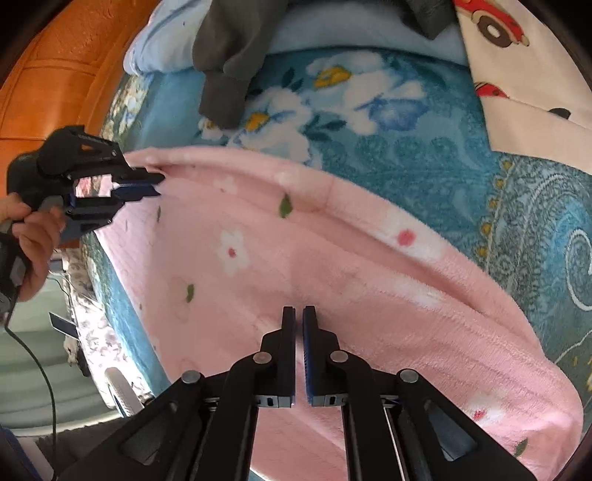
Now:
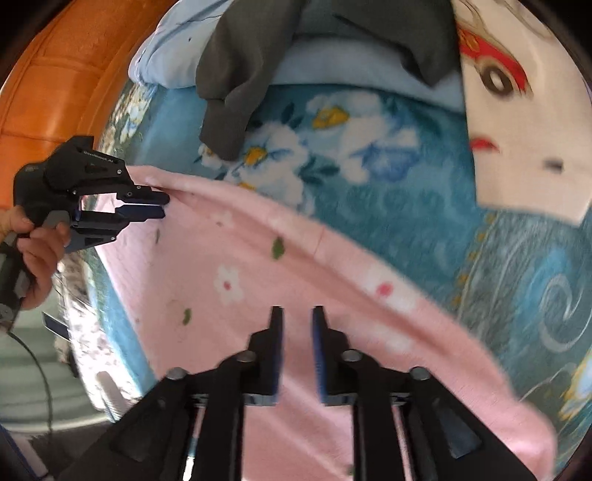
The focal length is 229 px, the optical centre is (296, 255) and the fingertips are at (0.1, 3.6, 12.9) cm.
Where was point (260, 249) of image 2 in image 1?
[266, 209]
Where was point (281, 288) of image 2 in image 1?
[291, 246]
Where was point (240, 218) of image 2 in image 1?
[243, 180]
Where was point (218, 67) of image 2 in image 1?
[214, 40]
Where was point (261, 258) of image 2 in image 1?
[267, 217]
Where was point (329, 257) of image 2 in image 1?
[342, 207]
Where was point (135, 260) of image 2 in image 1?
[136, 243]
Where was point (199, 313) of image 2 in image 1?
[202, 287]
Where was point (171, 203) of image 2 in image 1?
[170, 179]
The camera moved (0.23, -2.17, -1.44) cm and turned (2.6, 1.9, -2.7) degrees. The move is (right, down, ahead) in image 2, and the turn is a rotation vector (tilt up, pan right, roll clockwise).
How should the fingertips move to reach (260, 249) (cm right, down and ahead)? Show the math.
In image 1: (266, 209)
Lens distortion: small
Without the rotation = (266, 209) rotated by (-2.6, -1.9, 2.7) degrees = (260, 218)
Shift in y = 218 - 249 = -31 px
Pixels from centre = 218 - 255 = -37 px
Depth = (focal length · move down - pixels from centre · move ahead) / shift = (229 · (-2.17) - (-37) · (-1.44)) / (-31) = (-496.93 - 53.28) / (-31) = -550.21 / (-31) = 17.7 cm
Right of the camera = (x - centre x) · depth / focal length = (260 - 296) · 17.7 / 229 = -2.8 cm
Down from the camera = (y - centre y) · depth / focal length = (249 - 255) · 17.7 / 229 = -0.5 cm
From the fingertips = (right, down, depth) - fingertips = (-2.8, -0.5, 17.7) - (0.1, 3.6, 12.9) = (-2.9, -4.1, 4.8) cm
Would closing now pinch that exact spot? no
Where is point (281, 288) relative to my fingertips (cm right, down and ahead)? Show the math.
In image 1: (291, 246)
Lens distortion: small
Without the rotation = (291, 246) rotated by (-2.6, -1.9, 2.7) degrees = (284, 256)
Shift in y = 256 - 288 = -32 px
Pixels from centre = 256 - 255 = 1 px
Depth = (focal length · move down - pixels from centre · move ahead) / shift = (229 · (-2.17) - 1 · (-1.44)) / (-32) = (-496.93 - (-1.44)) / (-32) = -495.49 / (-32) = 15.5 cm
Right of the camera = (x - centre x) · depth / focal length = (281 - 296) · 15.5 / 229 = -1.0 cm
Down from the camera = (y - centre y) · depth / focal length = (288 - 255) · 15.5 / 229 = 2.2 cm
From the fingertips = (right, down, depth) - fingertips = (-1.0, 2.2, 15.5) - (0.1, 3.6, 12.9) = (-1.1, -1.4, 2.6) cm
Would closing now pinch that exact spot? no
